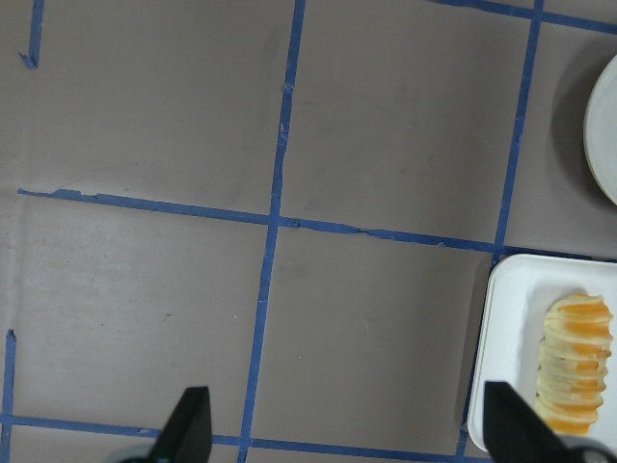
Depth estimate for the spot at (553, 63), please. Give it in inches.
~18.0 in.
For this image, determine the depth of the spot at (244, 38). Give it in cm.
~43.4 cm.
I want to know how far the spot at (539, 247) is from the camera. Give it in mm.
~477 mm.
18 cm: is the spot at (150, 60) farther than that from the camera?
Yes.
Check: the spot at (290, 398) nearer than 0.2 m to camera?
No.
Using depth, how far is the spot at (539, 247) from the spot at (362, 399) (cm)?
~25.0 cm.
